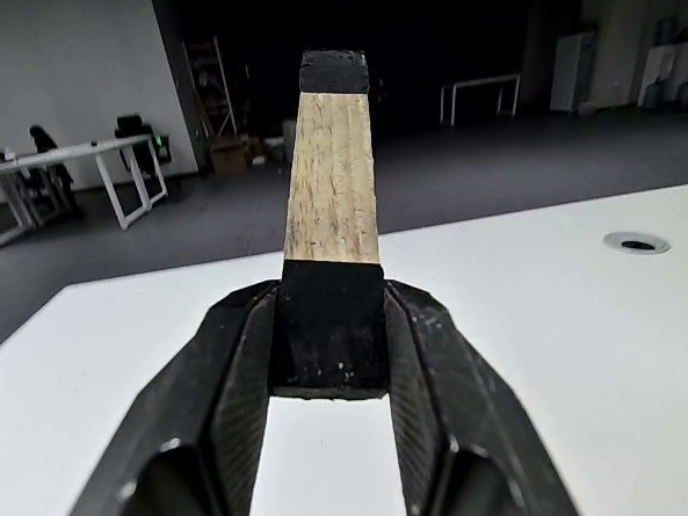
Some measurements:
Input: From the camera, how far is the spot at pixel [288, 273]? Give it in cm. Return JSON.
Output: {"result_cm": 9.6}
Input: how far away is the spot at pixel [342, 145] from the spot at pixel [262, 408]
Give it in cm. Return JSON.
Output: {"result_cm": 9.0}
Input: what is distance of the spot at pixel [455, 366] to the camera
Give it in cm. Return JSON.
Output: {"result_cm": 6.0}
